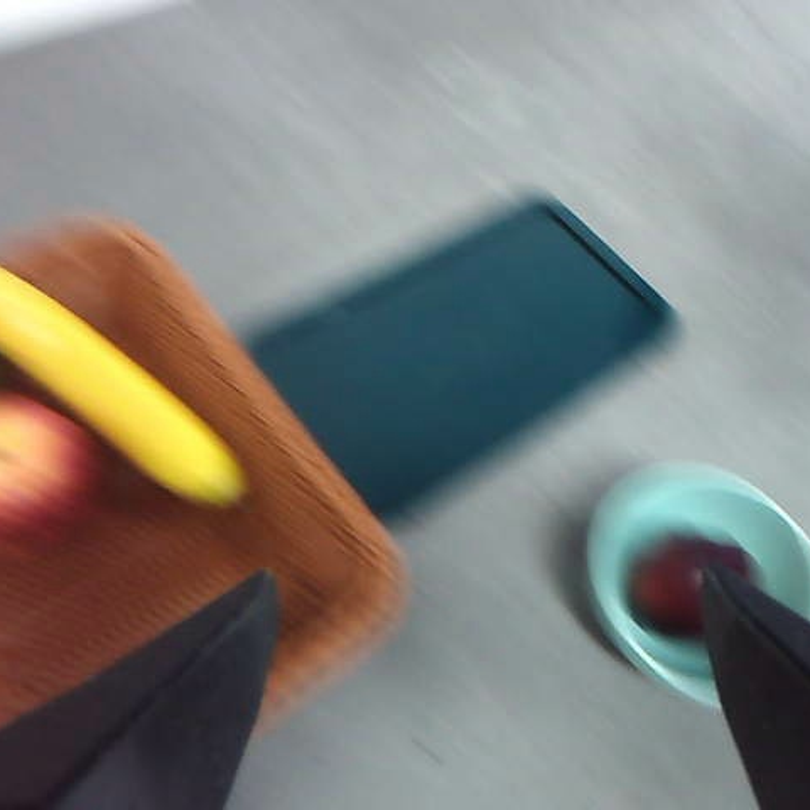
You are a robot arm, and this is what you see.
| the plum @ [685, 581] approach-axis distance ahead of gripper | 9 inches. |
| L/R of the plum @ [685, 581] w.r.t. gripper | Right. |
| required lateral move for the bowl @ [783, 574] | Right. |
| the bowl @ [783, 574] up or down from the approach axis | Down. |
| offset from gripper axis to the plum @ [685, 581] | Right 4 inches / down 6 inches. |
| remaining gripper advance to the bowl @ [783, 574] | 10 inches. |
